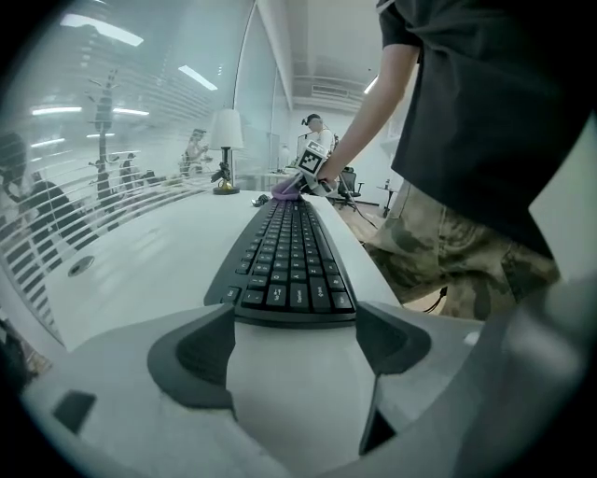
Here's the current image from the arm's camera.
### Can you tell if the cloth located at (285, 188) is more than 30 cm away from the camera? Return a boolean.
true

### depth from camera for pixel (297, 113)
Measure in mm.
3117 mm

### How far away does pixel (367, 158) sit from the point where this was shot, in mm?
3661 mm

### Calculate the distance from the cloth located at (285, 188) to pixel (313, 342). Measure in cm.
44 cm

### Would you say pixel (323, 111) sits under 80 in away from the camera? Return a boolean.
false

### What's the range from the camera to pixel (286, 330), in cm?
11 cm

